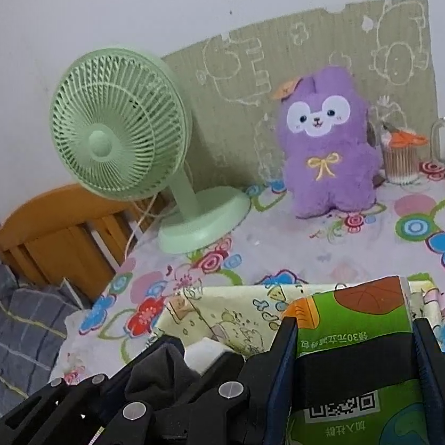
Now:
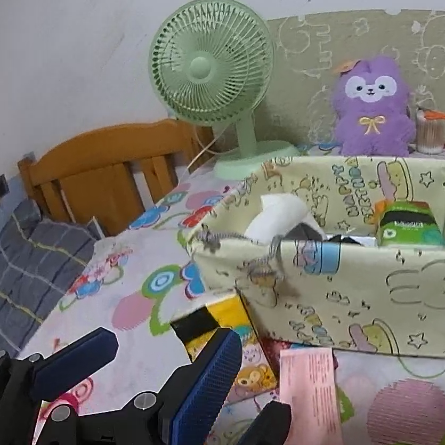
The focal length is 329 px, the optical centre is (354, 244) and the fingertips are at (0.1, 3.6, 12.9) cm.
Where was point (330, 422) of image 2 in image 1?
out of view
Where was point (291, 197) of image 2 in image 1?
[208, 345]
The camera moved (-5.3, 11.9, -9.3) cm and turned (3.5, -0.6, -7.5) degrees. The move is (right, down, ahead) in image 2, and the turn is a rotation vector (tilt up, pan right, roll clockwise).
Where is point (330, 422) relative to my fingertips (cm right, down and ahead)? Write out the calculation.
Match in image 1: out of view, so can't triangulate
Depth ≈ 18.6 cm
Right of the camera ≈ -1.5 cm
Down from the camera ≈ 11.3 cm
Offset = (right, down, depth) − fingertips = (-1.5, 11.3, 18.6) − (0.1, 3.6, 12.9) = (-1.6, 7.7, 5.7) cm
Between the fingers? no
